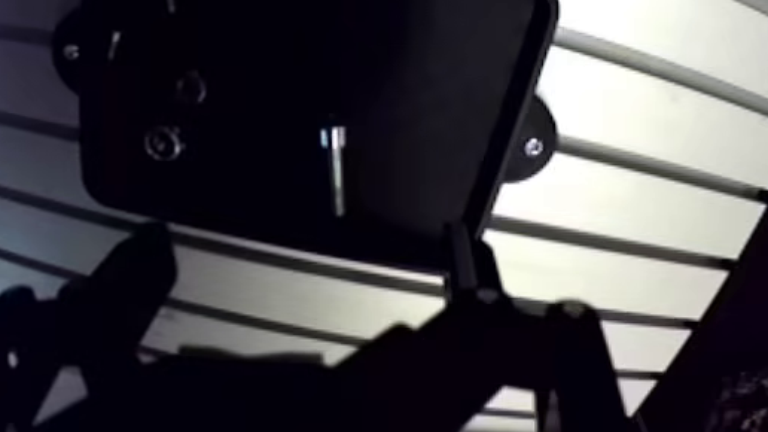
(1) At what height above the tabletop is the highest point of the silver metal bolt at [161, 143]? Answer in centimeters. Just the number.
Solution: 1.7
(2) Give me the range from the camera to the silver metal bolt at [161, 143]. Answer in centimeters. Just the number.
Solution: 25.1
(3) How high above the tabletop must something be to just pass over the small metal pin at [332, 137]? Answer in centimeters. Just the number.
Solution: 1.7
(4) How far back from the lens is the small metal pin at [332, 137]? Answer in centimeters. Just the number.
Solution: 24.7
